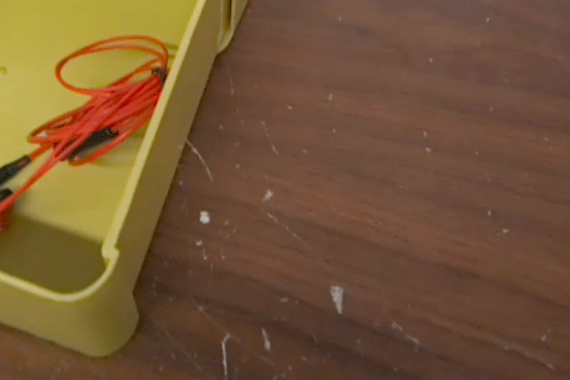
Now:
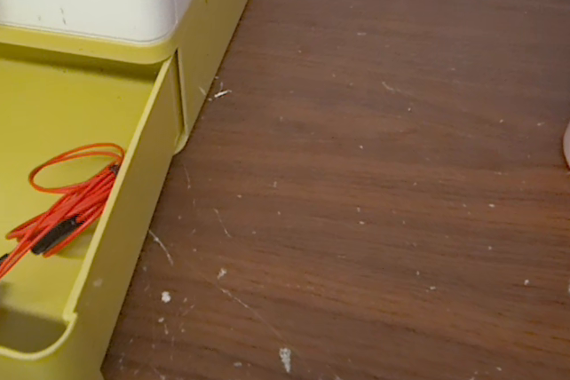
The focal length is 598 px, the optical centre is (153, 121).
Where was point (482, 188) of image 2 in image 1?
[567, 120]
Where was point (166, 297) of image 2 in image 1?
[205, 218]
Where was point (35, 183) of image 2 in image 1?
[63, 79]
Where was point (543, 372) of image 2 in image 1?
out of view
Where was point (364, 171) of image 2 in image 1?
[433, 89]
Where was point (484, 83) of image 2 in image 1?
out of view
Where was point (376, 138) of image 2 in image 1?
[448, 50]
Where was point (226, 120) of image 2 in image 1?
[277, 16]
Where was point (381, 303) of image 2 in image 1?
[446, 243]
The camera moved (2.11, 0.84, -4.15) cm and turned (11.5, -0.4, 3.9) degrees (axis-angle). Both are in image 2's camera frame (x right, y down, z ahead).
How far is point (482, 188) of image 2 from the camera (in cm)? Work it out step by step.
In image 1: (567, 120)
Lens distortion: small
Corrected for the turn = (567, 120) rotated by (-11.5, 0.4, -3.9) degrees = (583, 213)
Parallax in x = 583 - 482 = 101 px
Pixels from centre = 583 - 153 = 430 px
Depth = (focal length * move right - pixels from centre * move ahead) / parallax = (598 * 2.11 - 430 * (-4.15)) / 101 = (1261.78 - (-1784.5)) / 101 = 3046.28 / 101 = 30.2 cm
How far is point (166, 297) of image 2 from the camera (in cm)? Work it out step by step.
In image 1: (205, 218)
Lens distortion: small, but non-square pixels can throw off triangulation
Depth ~ 27.7 cm
